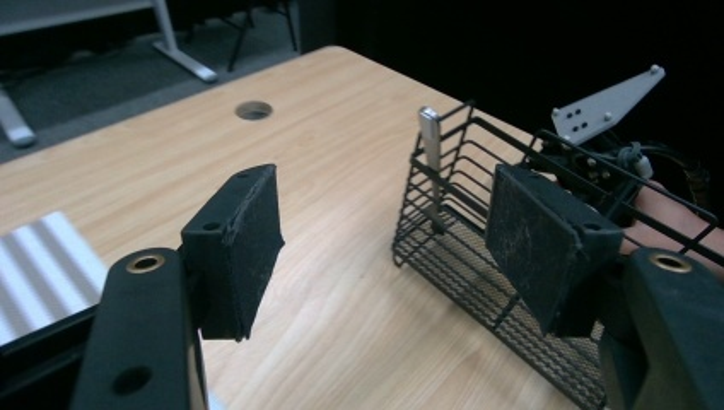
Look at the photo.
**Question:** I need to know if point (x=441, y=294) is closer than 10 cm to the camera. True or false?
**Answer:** false

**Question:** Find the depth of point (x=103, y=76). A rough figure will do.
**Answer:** approximately 178 cm

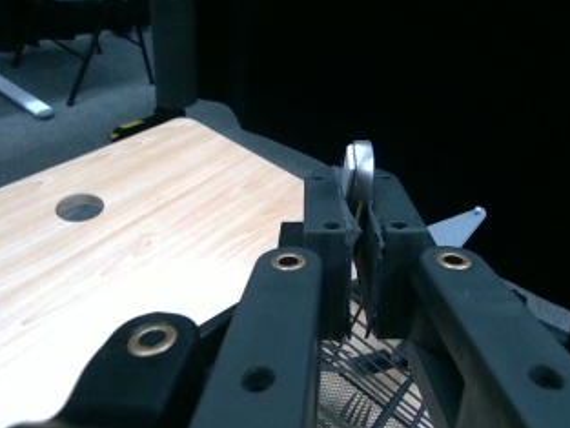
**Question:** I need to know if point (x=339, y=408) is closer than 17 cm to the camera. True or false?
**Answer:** false

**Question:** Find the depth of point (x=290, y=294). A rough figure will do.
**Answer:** approximately 7 cm

